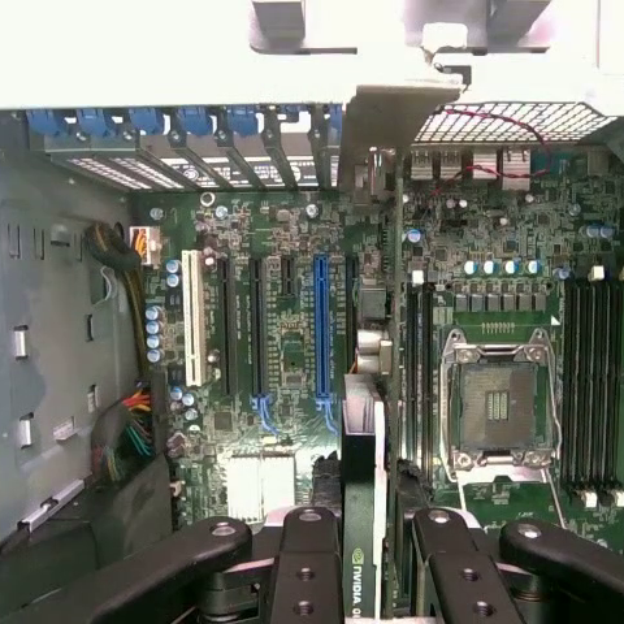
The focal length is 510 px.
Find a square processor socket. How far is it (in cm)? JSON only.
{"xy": [495, 399], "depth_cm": 33.9}
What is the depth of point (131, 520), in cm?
26.4
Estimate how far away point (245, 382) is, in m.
0.34
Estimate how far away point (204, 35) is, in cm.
33.8
